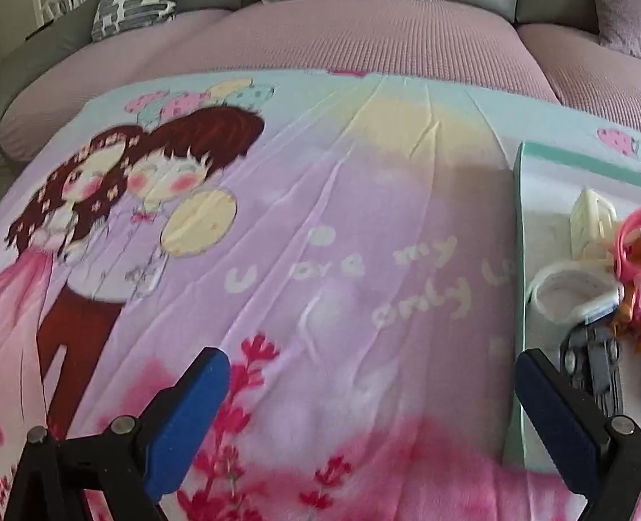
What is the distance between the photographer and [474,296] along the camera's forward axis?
195 millimetres

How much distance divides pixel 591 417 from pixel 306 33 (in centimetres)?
61.1

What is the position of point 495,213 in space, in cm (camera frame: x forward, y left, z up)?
(22.8, -12.6, 3.4)

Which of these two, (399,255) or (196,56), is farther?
(196,56)

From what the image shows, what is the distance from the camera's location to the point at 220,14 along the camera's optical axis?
2.700ft

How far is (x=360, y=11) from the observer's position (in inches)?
21.48

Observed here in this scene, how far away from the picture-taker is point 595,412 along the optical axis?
6.1 centimetres

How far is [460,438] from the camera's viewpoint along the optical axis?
0.149m

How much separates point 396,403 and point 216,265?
0.144m

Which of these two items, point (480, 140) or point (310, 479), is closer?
point (310, 479)

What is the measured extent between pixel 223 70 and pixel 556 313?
1.629 ft

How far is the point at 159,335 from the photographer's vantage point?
0.204 metres

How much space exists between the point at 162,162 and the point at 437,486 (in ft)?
1.090

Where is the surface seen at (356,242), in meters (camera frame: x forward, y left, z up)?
(0.229, -0.023, 0.012)

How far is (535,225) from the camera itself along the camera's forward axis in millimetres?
214

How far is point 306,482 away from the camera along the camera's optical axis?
14.7 centimetres

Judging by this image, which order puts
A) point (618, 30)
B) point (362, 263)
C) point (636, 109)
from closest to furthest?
point (362, 263), point (636, 109), point (618, 30)

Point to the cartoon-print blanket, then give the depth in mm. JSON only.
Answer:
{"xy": [314, 215], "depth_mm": 246}
